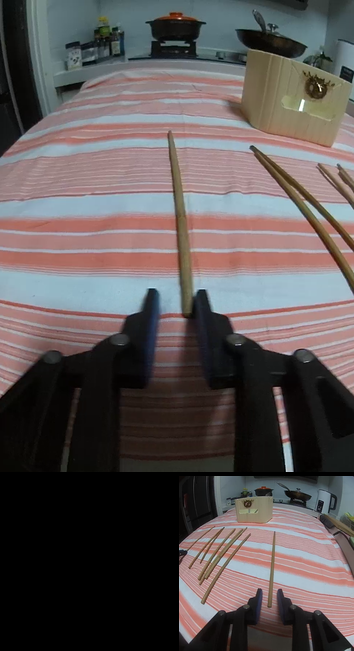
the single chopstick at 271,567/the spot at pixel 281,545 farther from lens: The spot at pixel 281,545
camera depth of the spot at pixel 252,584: 13.5 centimeters
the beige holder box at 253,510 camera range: 29.7 centimeters
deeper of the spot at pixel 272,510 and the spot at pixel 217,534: The spot at pixel 272,510
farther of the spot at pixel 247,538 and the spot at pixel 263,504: The spot at pixel 263,504
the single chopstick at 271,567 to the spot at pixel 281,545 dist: 7.8 centimeters
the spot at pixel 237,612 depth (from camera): 6.4 centimeters
